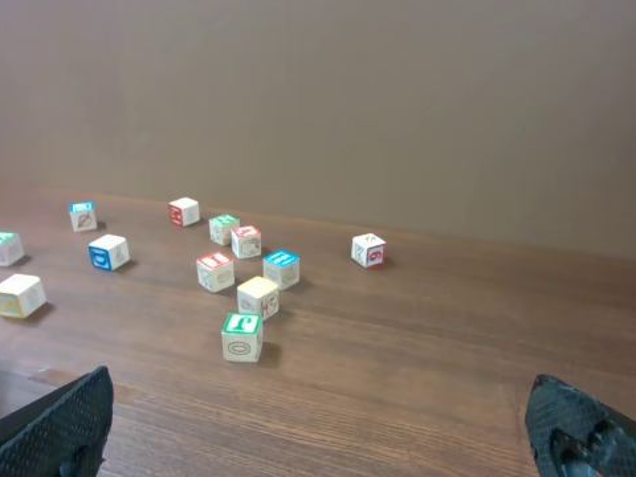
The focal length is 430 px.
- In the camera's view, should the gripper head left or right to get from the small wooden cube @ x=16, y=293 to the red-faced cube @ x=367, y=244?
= right
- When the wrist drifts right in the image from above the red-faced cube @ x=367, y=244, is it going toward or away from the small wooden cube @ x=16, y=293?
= away from
